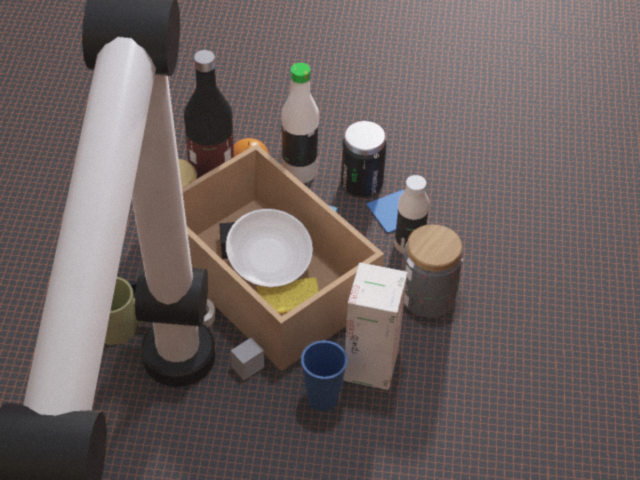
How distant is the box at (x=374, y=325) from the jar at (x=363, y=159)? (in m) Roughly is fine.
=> 0.4
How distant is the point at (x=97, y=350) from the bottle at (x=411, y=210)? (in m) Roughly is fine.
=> 0.9
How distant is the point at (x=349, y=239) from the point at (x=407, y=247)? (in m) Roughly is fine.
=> 0.1
